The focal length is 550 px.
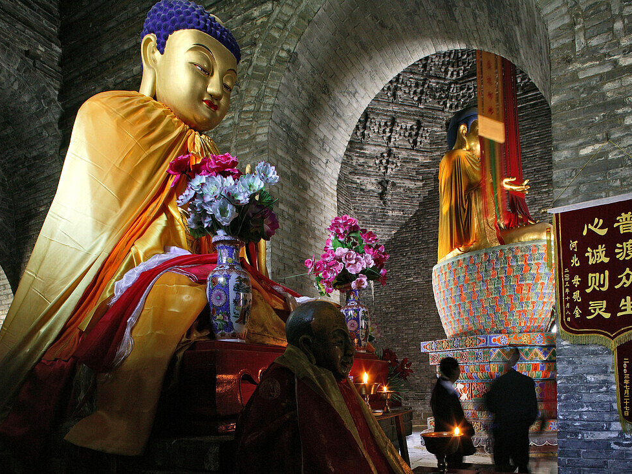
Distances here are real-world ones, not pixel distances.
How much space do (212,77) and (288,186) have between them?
5.78 feet

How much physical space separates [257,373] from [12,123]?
5.46m

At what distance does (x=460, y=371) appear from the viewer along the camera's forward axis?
6036 millimetres

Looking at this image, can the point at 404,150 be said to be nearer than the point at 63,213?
No

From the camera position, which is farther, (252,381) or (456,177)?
(456,177)

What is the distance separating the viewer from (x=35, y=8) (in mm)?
6276

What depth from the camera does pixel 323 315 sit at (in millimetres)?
1636

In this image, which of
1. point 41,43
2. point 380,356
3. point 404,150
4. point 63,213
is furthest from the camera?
point 404,150

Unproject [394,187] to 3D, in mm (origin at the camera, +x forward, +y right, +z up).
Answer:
(11349, 1616, 1016)

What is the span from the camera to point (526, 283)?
6.01 metres

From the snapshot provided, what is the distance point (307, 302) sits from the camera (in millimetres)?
1691

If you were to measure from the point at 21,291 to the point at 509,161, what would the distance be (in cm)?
557

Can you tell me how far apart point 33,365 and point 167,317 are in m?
0.81

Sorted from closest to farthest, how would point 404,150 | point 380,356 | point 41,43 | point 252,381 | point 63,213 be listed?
point 252,381
point 63,213
point 380,356
point 41,43
point 404,150

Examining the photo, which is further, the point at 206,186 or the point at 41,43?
the point at 41,43

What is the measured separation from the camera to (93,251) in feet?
9.68

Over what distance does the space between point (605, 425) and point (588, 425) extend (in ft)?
0.30

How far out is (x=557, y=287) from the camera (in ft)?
11.2

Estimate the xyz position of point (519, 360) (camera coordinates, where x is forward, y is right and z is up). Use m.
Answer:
(5.59, 2.06, -1.25)

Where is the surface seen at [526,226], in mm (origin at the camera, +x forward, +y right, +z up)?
(6171, 2364, 116)

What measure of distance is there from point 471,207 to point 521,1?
9.70ft

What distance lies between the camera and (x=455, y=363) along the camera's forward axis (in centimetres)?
371

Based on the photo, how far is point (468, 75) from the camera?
1033 centimetres
